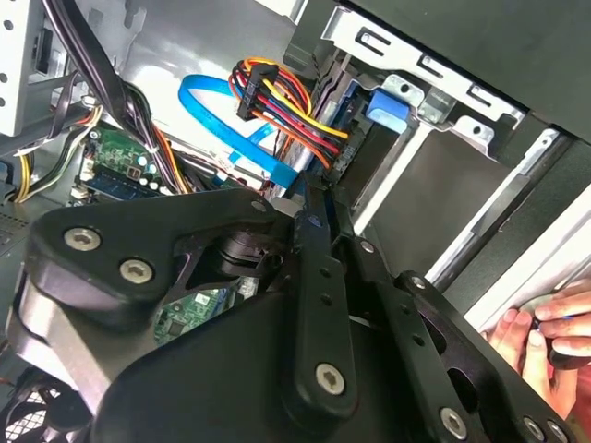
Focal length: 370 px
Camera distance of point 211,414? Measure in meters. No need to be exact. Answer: 0.06 meters
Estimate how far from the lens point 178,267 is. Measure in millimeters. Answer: 95 millimeters
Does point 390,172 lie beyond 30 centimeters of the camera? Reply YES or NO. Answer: NO
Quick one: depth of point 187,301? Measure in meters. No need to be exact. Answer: 0.38 meters
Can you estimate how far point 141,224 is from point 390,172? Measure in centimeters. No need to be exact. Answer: 12 centimeters
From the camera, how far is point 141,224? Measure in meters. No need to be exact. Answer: 0.08 meters
